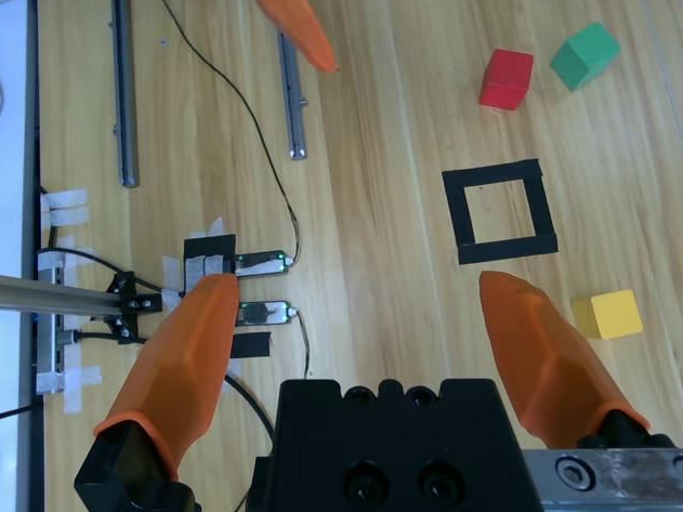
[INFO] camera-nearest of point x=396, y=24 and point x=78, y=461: point x=78, y=461
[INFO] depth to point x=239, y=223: 45.5 cm
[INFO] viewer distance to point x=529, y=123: 45.8 cm
